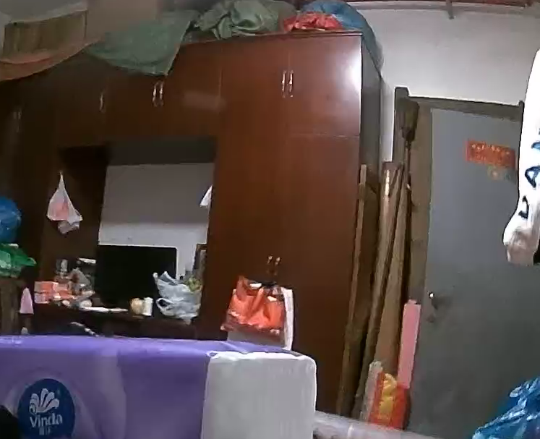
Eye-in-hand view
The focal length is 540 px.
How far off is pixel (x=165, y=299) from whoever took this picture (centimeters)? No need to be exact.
I'd estimate 297 centimeters.
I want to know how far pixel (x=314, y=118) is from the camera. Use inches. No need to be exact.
Roughly 108 inches.
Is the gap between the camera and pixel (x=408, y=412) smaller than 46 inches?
no
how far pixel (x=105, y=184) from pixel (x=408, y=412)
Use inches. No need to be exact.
Approximately 99 inches.
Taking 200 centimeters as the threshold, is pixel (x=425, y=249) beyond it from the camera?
yes
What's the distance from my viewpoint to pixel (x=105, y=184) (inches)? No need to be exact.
146 inches or so.
